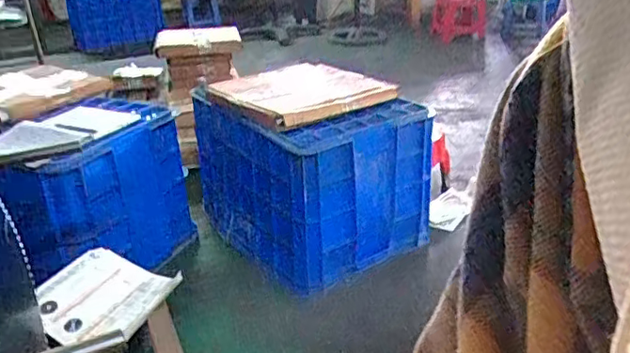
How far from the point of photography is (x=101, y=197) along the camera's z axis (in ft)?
4.462

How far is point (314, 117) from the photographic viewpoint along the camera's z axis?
4.133 feet

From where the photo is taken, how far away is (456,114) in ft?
7.851

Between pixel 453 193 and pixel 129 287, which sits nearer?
pixel 129 287

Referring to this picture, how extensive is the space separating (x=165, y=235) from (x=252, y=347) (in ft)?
1.556

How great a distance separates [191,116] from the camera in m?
2.032

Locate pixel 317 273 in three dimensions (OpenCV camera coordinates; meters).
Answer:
(0.006, 0.232, 1.353)

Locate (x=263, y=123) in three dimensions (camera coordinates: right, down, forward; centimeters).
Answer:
(-11.4, -11.9, 126.9)

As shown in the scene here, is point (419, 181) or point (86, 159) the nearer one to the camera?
point (86, 159)

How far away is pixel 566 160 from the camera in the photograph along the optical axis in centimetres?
23.2

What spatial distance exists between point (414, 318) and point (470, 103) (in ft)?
4.166

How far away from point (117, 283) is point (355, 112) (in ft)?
2.078

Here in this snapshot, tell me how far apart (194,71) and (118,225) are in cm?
136.8

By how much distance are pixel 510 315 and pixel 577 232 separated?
2.30 inches

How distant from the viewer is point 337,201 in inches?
50.45

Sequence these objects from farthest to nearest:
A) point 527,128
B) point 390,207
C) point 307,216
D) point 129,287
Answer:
point 390,207 > point 307,216 > point 129,287 > point 527,128

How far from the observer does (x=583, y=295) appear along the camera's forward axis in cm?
22.6

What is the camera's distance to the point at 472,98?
2526 mm

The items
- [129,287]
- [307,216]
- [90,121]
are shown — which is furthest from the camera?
[90,121]

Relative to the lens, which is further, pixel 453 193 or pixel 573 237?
pixel 453 193

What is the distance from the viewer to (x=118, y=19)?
8.587ft

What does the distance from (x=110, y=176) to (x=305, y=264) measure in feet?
1.667

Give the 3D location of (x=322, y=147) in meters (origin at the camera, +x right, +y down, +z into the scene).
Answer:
(0.017, -0.060, 1.194)
